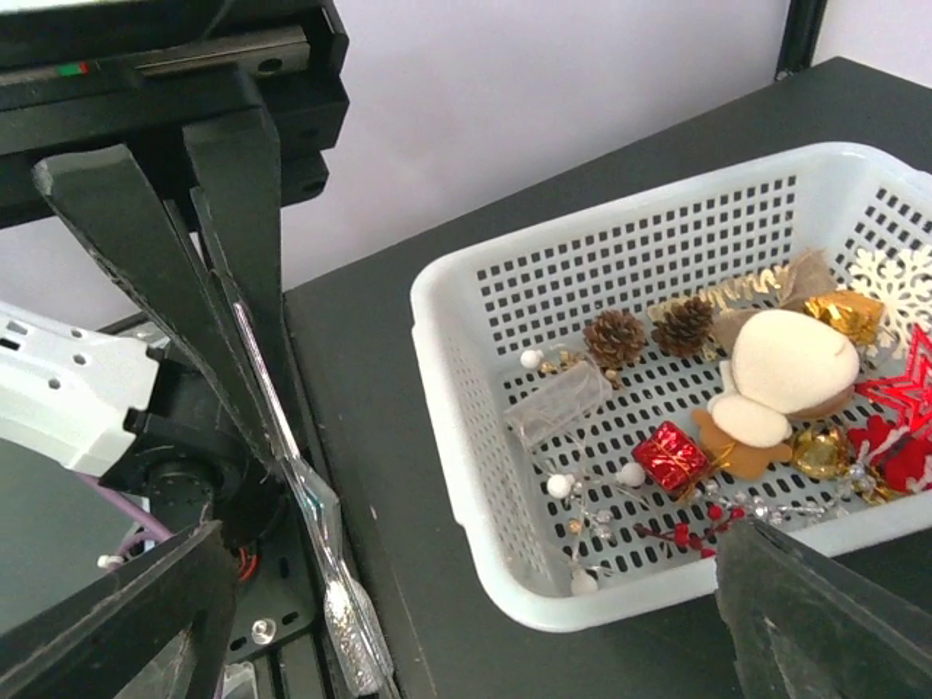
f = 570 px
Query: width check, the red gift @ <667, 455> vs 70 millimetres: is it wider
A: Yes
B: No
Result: B
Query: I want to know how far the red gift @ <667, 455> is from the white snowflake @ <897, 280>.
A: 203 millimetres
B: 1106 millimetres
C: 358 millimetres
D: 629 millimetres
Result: A
